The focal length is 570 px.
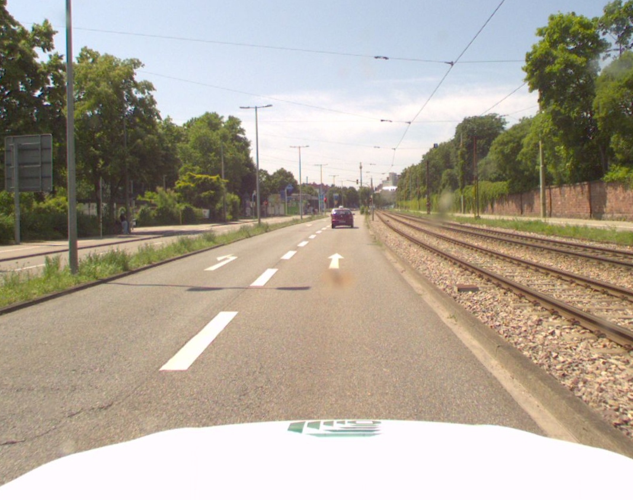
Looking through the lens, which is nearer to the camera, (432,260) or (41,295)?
(41,295)

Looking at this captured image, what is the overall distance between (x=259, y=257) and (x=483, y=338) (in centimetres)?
1245

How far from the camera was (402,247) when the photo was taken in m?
19.8

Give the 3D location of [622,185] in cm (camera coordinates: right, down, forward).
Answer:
(1665, -353, 3086)

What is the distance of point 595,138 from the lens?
36108 mm

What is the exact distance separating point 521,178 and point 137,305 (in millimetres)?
44321

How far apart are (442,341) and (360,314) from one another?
1.83 meters

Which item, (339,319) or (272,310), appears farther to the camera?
(272,310)

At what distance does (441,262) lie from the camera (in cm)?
1425

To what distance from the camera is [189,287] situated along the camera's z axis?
435 inches

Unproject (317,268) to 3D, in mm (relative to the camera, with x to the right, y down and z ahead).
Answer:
(33, 427, 14392)

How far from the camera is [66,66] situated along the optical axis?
12192 millimetres

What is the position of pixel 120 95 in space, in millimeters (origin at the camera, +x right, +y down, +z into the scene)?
(-15701, -12237, 45443)

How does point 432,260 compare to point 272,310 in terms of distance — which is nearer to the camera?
point 272,310

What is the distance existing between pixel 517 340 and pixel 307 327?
8.07ft

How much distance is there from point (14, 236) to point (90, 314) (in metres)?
28.4

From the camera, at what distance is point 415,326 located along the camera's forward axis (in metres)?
7.16

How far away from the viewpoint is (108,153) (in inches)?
1745

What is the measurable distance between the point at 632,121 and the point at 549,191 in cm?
1388

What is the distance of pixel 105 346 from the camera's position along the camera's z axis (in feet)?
20.6

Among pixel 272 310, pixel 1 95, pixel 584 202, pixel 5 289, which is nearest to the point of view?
pixel 272 310

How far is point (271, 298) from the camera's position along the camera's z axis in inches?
374

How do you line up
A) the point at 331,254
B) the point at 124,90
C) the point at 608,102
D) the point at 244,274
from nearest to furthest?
the point at 244,274
the point at 331,254
the point at 608,102
the point at 124,90
